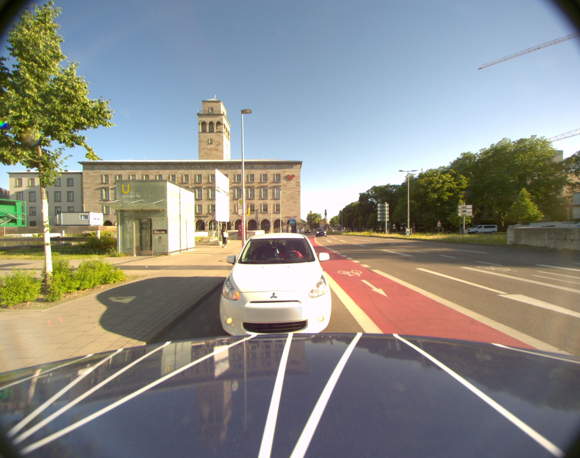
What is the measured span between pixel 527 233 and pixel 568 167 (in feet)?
223

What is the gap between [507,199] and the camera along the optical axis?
4928cm

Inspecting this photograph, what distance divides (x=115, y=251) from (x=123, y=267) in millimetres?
6969

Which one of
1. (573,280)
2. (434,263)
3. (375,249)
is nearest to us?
(573,280)

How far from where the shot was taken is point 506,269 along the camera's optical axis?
24.0 feet

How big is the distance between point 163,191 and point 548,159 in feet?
272

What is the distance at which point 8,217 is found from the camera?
45637 millimetres

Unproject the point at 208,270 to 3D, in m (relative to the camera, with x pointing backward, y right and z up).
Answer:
(-7.99, -3.23, -1.52)

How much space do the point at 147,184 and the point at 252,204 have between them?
5087 cm

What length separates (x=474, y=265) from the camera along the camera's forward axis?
8181 mm

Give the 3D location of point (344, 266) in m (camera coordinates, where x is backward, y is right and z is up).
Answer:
(-8.81, 2.32, -1.51)

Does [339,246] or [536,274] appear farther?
[339,246]

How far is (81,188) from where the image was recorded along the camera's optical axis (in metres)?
58.4

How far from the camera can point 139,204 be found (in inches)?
443

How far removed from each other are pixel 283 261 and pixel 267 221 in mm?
55826

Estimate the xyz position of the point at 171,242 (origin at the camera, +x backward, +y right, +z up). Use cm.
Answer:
(-1171, -688, -65)

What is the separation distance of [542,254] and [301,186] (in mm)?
50201

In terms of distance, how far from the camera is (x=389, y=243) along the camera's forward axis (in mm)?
19080

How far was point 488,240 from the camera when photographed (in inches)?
633

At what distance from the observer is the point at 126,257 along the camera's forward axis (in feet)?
37.1

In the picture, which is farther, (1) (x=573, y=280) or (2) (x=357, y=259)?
(2) (x=357, y=259)

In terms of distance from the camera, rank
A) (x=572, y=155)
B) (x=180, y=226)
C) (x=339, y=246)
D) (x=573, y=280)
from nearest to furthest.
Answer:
1. (x=573, y=280)
2. (x=180, y=226)
3. (x=339, y=246)
4. (x=572, y=155)

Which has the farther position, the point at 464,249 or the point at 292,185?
the point at 292,185
